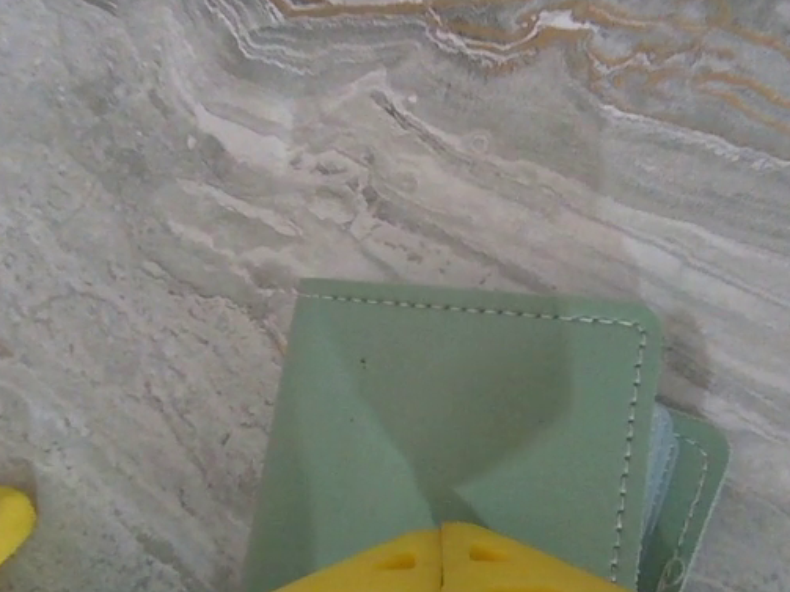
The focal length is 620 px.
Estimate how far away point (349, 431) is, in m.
0.112
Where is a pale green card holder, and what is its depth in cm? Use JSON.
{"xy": [497, 410], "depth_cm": 10.3}
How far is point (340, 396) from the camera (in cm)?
11.4
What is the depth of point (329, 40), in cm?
13.0
